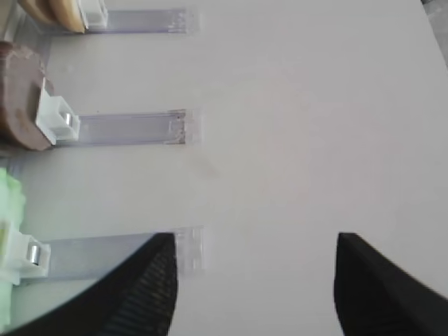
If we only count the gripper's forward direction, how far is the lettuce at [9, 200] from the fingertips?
0.162 metres
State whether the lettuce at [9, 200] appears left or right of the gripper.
Left
